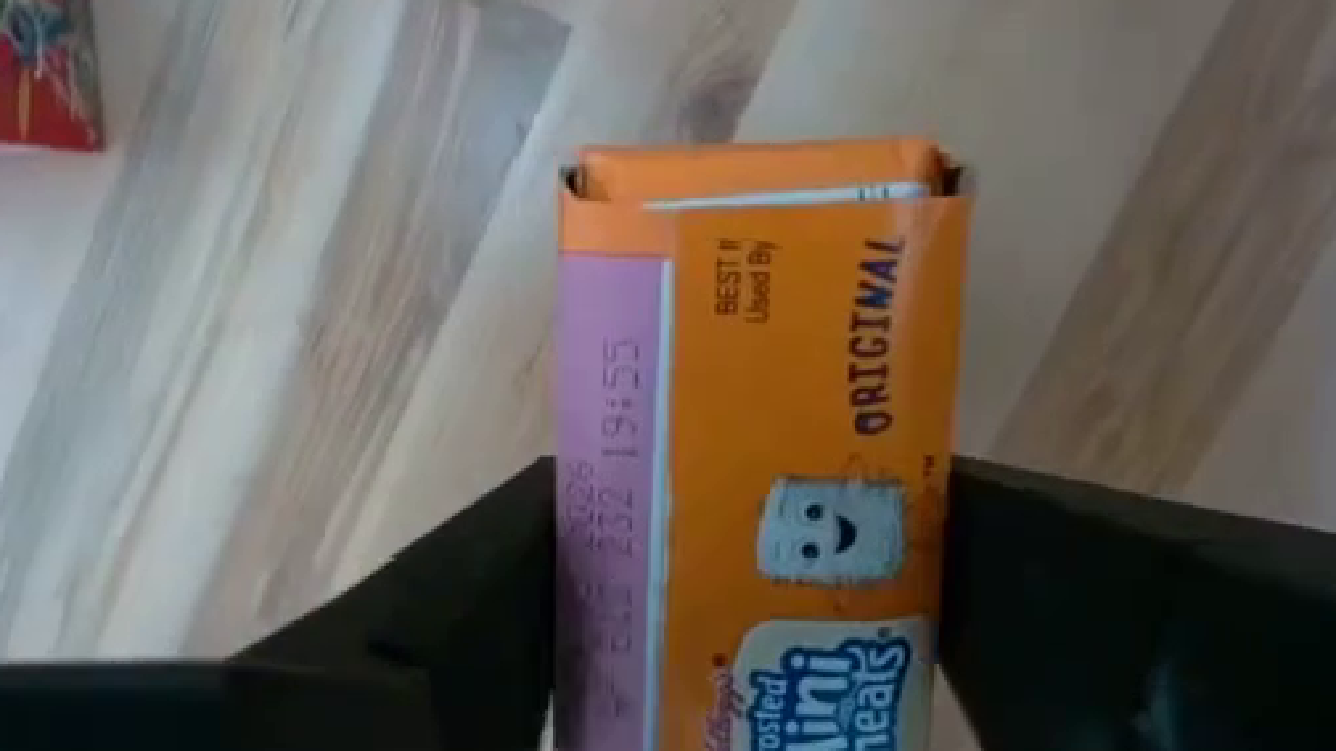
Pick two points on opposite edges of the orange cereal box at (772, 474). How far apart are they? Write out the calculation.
Physical size ≈ 3.7 cm
Edges: (560, 472), (946, 477)
Size in the image = √((946 - 560)² + (477 - 472)²) = 386 px
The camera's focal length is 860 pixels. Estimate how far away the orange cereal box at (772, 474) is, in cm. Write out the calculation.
Depth = focal length · physical size / size in the image = 860 · 3.7 / 386 = 8.2 cm
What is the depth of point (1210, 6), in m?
0.19
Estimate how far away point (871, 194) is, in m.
0.07
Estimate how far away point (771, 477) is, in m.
0.08
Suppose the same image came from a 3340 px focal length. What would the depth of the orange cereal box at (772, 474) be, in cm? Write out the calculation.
Depth = focal length · physical size / size in the image = 3340 · 3.7 / 386 = 32.0 cm
